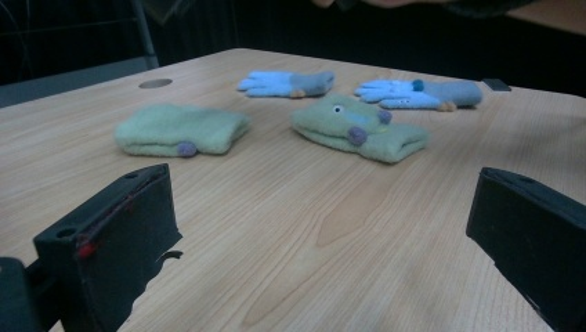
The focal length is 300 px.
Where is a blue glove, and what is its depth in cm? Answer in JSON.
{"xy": [288, 85], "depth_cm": 39.7}
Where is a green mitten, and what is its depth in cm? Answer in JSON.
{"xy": [169, 130], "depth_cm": 26.7}
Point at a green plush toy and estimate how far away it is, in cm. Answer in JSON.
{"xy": [340, 122], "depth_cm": 26.5}
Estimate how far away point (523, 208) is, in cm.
7.1
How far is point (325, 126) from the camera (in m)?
0.269
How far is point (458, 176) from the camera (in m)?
0.227
